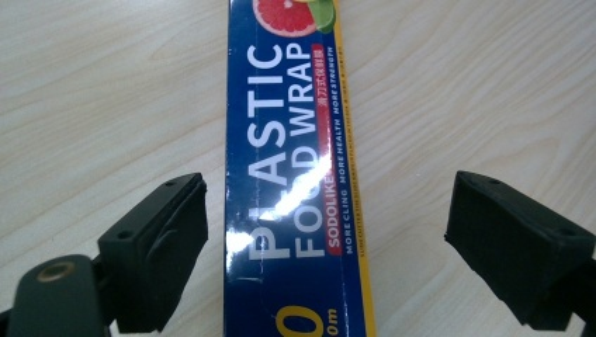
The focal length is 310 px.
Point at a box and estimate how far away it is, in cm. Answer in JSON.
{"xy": [297, 287], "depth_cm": 9.9}
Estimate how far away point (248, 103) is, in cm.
11.6
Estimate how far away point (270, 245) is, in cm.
10.2
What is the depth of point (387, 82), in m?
0.194
